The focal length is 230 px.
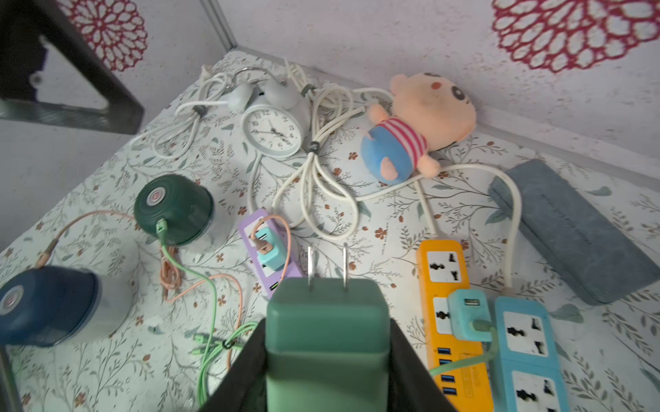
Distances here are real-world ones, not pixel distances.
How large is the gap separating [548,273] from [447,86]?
252 millimetres

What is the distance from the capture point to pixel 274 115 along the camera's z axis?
1.189 ft

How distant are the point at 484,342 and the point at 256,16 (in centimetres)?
73.4

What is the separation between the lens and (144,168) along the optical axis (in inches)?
19.72

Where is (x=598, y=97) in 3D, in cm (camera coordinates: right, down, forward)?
(35.9, -12.8, 30.4)

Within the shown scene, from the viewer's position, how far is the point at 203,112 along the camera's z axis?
0.54 m

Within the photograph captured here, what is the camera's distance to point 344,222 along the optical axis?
0.36m

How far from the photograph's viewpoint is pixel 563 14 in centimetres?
27.0

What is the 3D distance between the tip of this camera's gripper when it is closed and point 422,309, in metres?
0.23

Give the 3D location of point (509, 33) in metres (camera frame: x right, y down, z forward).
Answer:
(0.246, -0.212, 0.311)

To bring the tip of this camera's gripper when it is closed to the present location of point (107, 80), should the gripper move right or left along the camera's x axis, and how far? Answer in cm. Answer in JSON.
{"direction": "left", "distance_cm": 11.3}

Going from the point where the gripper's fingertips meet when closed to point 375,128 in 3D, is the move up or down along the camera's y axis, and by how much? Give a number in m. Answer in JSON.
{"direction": "up", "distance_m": 0.150}

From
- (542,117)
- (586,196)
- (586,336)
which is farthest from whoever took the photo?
(542,117)

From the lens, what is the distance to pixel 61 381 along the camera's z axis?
32.8 centimetres

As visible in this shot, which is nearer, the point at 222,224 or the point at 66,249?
the point at 222,224

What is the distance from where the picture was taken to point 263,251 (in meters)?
0.27

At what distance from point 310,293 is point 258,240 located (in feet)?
0.59

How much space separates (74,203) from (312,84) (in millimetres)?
567

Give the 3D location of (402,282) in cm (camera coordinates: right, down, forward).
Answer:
(9.9, 9.9, 30.3)

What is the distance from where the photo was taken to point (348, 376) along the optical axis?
74 mm

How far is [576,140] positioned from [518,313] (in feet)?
0.94

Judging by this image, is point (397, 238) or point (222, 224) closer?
point (397, 238)

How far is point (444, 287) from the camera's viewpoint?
264mm

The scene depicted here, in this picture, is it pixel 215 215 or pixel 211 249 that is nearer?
pixel 215 215

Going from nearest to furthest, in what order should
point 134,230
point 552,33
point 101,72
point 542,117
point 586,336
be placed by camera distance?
1. point 101,72
2. point 586,336
3. point 552,33
4. point 542,117
5. point 134,230

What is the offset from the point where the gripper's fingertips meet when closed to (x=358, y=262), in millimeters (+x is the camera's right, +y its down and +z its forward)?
(44, 29, 230)

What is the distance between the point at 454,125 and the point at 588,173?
7.85 inches
